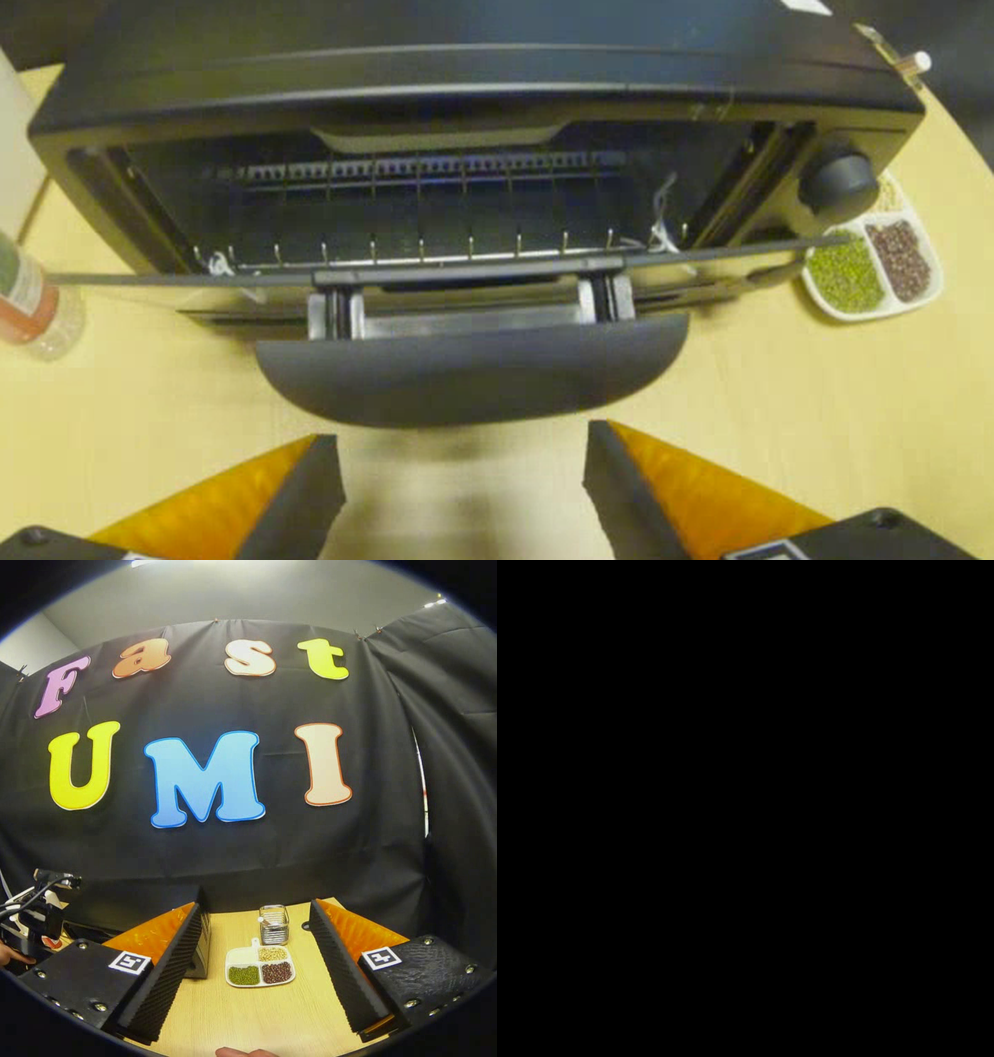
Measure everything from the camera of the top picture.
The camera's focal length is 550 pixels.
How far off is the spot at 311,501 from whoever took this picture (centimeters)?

12.2 cm

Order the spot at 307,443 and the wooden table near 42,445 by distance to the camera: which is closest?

the spot at 307,443

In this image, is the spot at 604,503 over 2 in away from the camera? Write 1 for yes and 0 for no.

1

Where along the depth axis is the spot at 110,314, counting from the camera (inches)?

10.6 in

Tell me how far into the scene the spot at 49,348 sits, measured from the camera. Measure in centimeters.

24.0 cm

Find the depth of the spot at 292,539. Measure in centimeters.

10.4 cm

